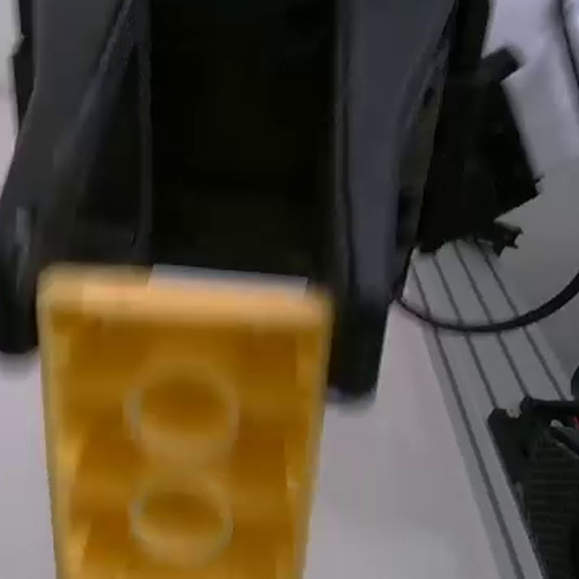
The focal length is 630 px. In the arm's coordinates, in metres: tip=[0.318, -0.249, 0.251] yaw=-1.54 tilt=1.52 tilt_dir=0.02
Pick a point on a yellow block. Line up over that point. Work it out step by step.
Yellow block: pixel (185, 385)
Where the gripper would land: (225, 468)
Offset right in the image ≈ -0.010 m
Offset up in the image ≈ -0.011 m, after correcting for the viewing angle (in raw pixels, the point is above the landing spot)
Image right, in the arm's axes = (cos(yaw), sin(yaw)) = (cos(-1.54), sin(-1.54)) = (0.031, -1.000)
Image up, in the arm's axes = (-sin(yaw), cos(yaw)) = (1.000, 0.031)
Move = offset right · image right + offset up · image up = -0.010 · (0.031, -1.000) + (-0.011) · (1.000, 0.031) = (-0.011, 0.010) m
New position = tip + move = (0.318, -0.249) + (-0.011, 0.010) = (0.307, -0.239) m
Distance to move = √((-0.011)² + 0.010²) = 0.015 m
Lined up before the move (within 0.02 m)? 0.015 < 0.02, so yes
